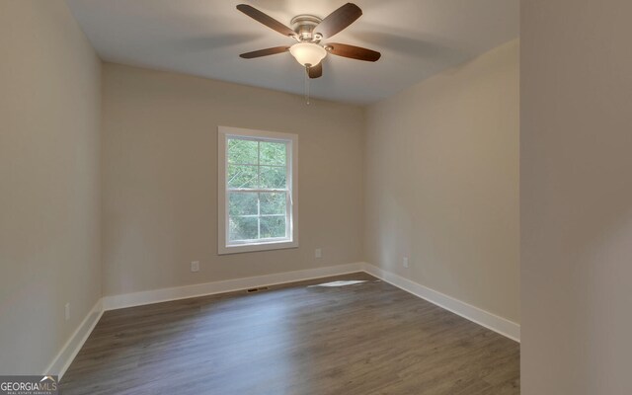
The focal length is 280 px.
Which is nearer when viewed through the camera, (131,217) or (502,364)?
(502,364)

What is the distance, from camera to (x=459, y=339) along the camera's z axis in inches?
94.1

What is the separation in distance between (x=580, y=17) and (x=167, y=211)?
11.6ft

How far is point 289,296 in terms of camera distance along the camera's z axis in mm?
3301

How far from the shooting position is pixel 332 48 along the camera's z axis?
2236mm

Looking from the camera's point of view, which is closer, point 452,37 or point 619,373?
point 619,373

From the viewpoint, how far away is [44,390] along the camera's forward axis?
1.63 meters

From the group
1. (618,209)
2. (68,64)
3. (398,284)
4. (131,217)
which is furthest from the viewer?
(398,284)

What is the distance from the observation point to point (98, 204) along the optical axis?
282cm

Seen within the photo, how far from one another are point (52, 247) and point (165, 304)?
1.50 m

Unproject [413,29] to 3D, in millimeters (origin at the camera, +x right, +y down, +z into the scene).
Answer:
(798, -1382, 2266)

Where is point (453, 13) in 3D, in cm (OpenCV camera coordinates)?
(103, -138, 206)

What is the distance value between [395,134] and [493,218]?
1667 millimetres

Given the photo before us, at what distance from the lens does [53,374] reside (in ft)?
5.89

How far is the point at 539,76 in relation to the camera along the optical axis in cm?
99

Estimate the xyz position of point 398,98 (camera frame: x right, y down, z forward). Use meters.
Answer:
(1.10, -1.32, 3.67)

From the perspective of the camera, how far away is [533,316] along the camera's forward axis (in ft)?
3.34

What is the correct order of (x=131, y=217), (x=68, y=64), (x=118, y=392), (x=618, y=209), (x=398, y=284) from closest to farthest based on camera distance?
(x=618, y=209) → (x=118, y=392) → (x=68, y=64) → (x=131, y=217) → (x=398, y=284)

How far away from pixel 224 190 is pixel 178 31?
1.74m

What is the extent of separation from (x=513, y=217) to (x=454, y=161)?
811 mm

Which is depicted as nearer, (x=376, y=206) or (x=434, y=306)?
(x=434, y=306)

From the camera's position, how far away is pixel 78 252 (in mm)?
2273

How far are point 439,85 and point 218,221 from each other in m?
3.05
